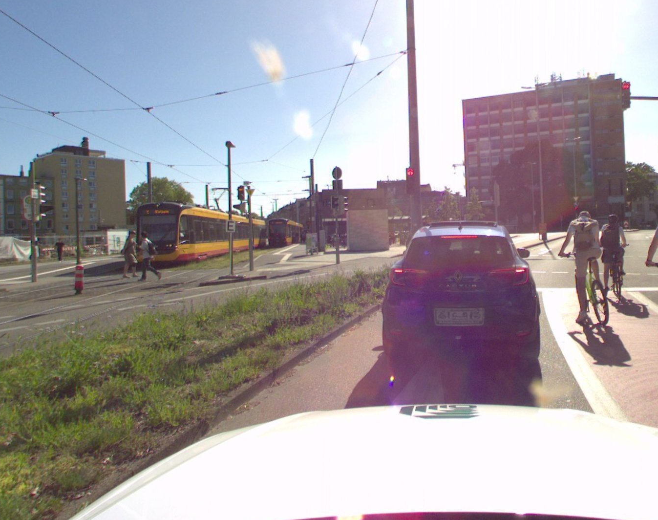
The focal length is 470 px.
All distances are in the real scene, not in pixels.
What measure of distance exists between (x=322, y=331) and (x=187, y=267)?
2115 centimetres

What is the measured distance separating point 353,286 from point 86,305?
701 cm

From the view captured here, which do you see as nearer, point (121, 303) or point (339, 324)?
point (339, 324)

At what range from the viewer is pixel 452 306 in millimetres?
4963

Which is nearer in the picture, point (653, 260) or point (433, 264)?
point (433, 264)

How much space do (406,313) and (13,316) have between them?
389 inches

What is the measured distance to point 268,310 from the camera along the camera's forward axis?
709cm

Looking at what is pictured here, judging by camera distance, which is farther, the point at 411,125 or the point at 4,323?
the point at 411,125

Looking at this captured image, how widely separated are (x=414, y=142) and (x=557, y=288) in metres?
6.21

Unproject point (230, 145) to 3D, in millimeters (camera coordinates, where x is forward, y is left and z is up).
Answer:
(17221, 3193, 3933)

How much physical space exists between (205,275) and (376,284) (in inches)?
454

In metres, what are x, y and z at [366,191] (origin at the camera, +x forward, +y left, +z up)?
(70.18, -6.06, 9.99)

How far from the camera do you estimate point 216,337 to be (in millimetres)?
6506

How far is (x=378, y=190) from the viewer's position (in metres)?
70.1

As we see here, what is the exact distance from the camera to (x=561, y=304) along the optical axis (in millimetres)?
8301

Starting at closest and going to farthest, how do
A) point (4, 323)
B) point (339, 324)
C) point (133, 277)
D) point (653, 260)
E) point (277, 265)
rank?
point (653, 260), point (339, 324), point (4, 323), point (133, 277), point (277, 265)

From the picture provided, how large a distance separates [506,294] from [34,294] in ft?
51.3

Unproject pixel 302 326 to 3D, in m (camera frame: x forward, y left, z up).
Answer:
(6.89, 0.28, -0.90)

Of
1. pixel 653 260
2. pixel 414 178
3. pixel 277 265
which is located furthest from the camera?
pixel 277 265

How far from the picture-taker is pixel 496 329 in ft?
15.7

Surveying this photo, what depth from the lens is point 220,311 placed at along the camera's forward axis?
8291 mm

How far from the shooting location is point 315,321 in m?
7.32

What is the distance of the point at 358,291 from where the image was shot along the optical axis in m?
9.58
